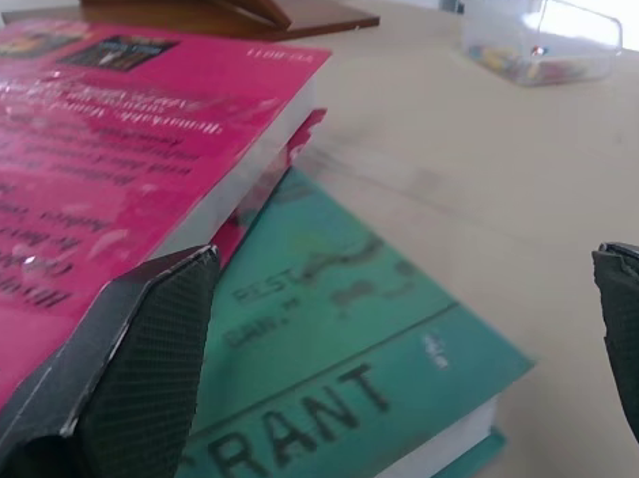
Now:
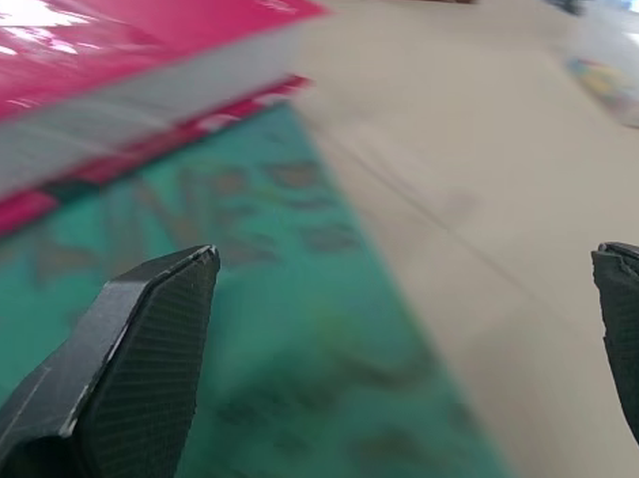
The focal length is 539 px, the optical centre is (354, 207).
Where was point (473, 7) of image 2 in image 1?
[378, 27]
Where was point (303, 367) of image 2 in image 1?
[296, 270]
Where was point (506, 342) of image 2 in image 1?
[450, 248]
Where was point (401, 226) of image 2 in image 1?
[354, 194]
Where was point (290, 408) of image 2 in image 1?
[292, 293]
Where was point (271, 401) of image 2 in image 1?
[278, 292]
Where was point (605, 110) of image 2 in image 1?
[506, 79]
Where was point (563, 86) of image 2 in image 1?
[468, 70]
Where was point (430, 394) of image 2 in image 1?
[388, 268]
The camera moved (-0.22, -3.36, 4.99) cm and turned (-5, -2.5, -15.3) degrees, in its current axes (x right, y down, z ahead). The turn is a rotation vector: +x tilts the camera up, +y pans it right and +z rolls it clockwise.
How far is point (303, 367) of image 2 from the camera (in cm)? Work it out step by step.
In image 1: (296, 270)
Lens distortion: small
Without the rotation = (296, 270) rotated by (5, 2.5, 15.3) degrees = (311, 209)
Disparity in y = 209 - 367 = -158 px
Pixels from centre = 209 - 207 = 2 px
Depth = (focal length × move down - pixels from centre × move ahead) / disparity = (539 × (-3.36) - 2 × 4.99) / (-158) = (-1811.04 - 9.98) / (-158) = -1821.02 / (-158) = 11.5 cm
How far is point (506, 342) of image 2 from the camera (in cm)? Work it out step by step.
In image 1: (450, 248)
Lens distortion: small
Without the rotation = (450, 248) rotated by (5, 2.5, 15.3) degrees = (466, 229)
Disparity in y = 229 - 342 = -113 px
Pixels from centre = 229 - 207 = 22 px
Depth = (focal length × move down - pixels from centre × move ahead) / disparity = (539 × (-3.36) - 22 × 4.99) / (-113) = (-1811.04 - 109.78) / (-113) = -1920.82 / (-113) = 17.0 cm
